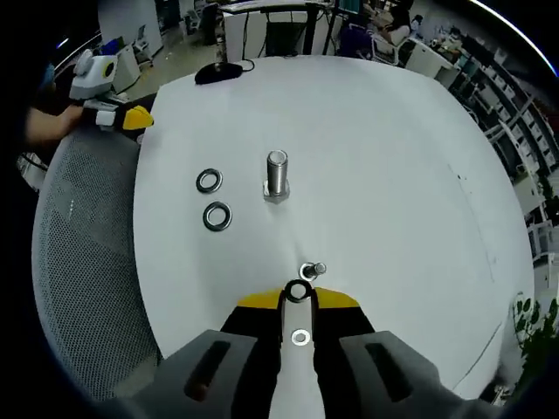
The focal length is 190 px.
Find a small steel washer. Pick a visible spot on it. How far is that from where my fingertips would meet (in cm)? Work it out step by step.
Where the fingertips would meet: at (306, 284), depth ≈ 12.8 cm
Small steel washer: at (216, 205), depth ≈ 20.9 cm
Forward = object depth - fingertip depth = 20.9 - 12.8 = 8.1 cm
Right of the fingertips ≈ -10.0 cm
Down from the fingertips ≈ -5.9 cm
Total distance = √(forward² + right² + down²) = √(8.1² + (-10.0)² + (-5.9)²) = 14.2 cm
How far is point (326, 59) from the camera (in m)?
0.407
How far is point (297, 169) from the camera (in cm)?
23.7
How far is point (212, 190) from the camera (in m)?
0.215
